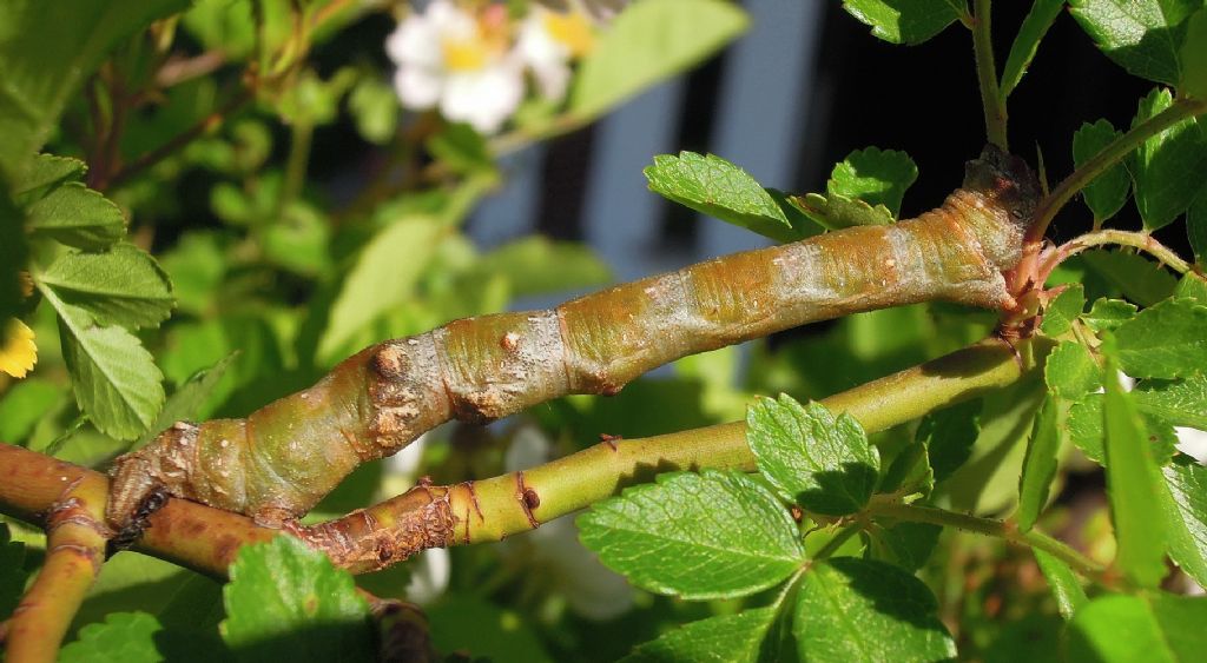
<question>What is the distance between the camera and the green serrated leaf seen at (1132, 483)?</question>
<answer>approximately 3.1 inches</answer>
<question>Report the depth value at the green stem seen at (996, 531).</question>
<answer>approximately 3.6 inches</answer>
